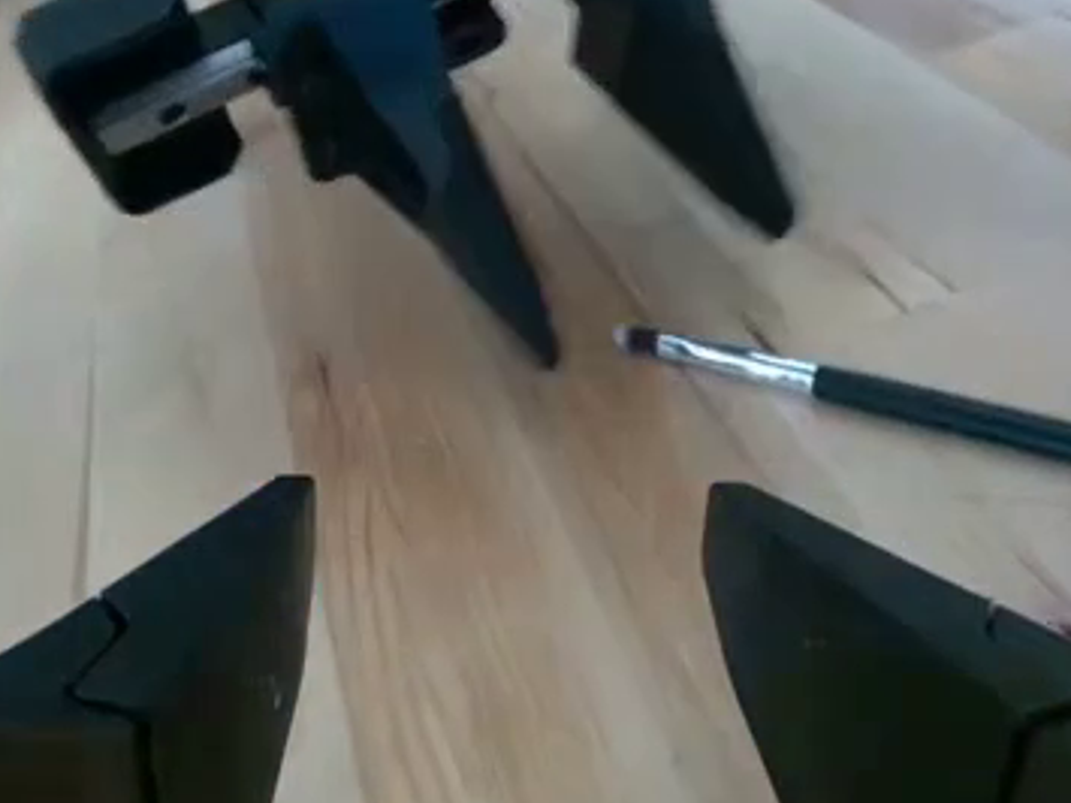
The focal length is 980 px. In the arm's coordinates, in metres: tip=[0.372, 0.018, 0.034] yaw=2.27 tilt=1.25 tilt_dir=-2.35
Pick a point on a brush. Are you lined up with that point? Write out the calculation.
Brush: at (1024, 433)
Spot straight below the gripper: (586, 738)
Gap right in the picture ≈ 0.076 m
Gap up in the picture ≈ 0.041 m
Picture right, in the arm's axes = (cos(yaw), sin(yaw)) = (cos(2.27), sin(2.27)) = (-0.644, 0.765)
Picture up, in the arm's axes = (-sin(yaw), cos(yaw)) = (-0.765, -0.644)
Move = gap right · picture right + gap up · picture up = 0.076 · (-0.644, 0.765) + 0.041 · (-0.765, -0.644) = (-0.080, 0.032) m
Goal = tip + move = (0.372, 0.018) + (-0.080, 0.032) = (0.292, 0.050) m
Length of the move = √((-0.080)² + 0.032²) = 0.086 m
Lined up (within 0.02 m)? 0.086 ≥ 0.02, so no
